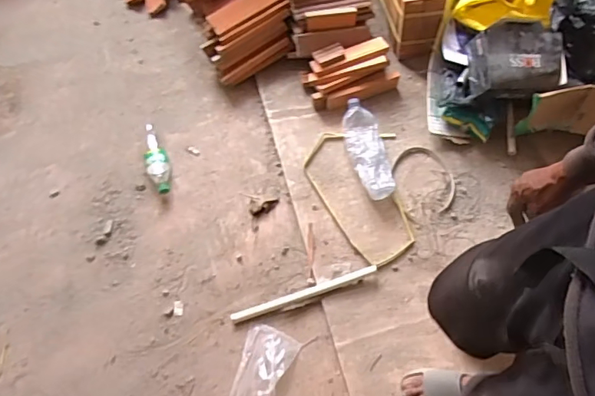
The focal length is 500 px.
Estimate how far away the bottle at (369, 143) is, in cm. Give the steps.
Endpoints: (349, 99), (383, 200)
Actual size ≈ 30.0 cm
Apparent size = sqrt((383 - 349)^2 + (200 - 99)^2) = 107 px
Distance = focal length * actual size / apparent size = 500 * 30.0 / 107 = 140.2 cm
